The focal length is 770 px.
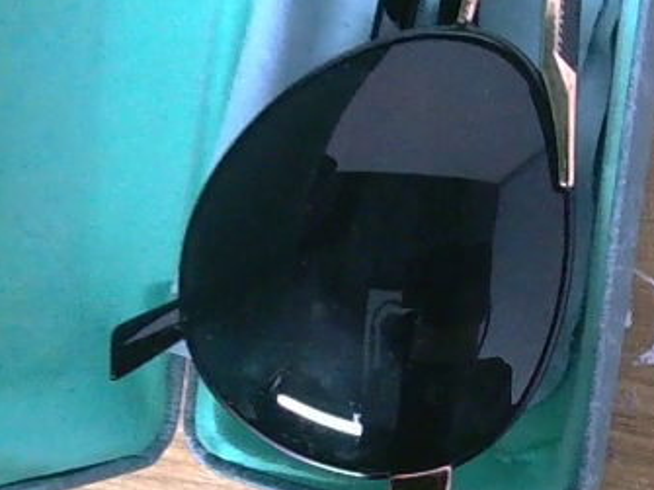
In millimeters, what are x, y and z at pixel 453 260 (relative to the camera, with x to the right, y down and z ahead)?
(16, 2, 97)

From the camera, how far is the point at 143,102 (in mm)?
117

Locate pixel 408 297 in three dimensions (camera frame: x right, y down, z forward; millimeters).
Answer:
(11, 7, 97)

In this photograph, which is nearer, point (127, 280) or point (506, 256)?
point (506, 256)

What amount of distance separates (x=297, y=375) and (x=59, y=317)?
0.034 m

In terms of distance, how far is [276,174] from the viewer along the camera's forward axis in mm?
104

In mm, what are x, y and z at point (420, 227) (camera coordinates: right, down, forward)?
(12, -2, 98)

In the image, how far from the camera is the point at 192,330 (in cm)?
10.4

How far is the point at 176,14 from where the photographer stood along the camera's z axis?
12.1 cm

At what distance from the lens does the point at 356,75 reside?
0.342 feet

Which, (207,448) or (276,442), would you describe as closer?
(276,442)

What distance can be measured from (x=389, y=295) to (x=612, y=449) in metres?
0.046

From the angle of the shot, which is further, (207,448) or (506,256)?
(207,448)

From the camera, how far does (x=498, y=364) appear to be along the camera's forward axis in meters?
0.095

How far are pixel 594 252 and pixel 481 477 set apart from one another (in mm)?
37

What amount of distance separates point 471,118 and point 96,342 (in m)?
0.062

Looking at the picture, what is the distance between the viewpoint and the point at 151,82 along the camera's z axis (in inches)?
4.65

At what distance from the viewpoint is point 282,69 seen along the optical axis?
0.130 metres

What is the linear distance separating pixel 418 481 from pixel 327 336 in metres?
0.025

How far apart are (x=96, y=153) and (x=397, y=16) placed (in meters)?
0.051

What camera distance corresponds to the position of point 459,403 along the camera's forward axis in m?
0.096
